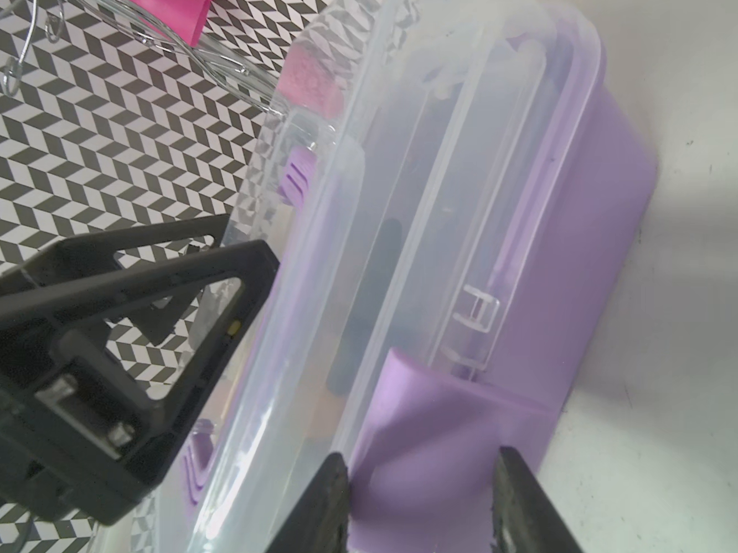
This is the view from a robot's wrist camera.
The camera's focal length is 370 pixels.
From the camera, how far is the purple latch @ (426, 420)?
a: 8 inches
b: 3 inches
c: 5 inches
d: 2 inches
b
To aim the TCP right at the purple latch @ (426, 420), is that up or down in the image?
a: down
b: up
b
